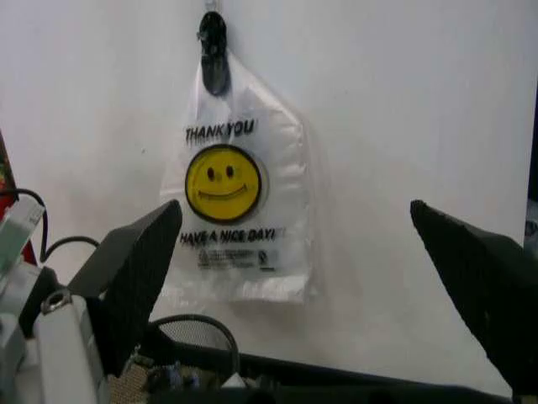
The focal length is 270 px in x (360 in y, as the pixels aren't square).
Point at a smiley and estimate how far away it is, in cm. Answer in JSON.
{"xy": [223, 178], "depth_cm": 53.8}
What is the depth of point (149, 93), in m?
0.62
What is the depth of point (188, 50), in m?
0.56
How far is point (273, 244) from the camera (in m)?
0.54
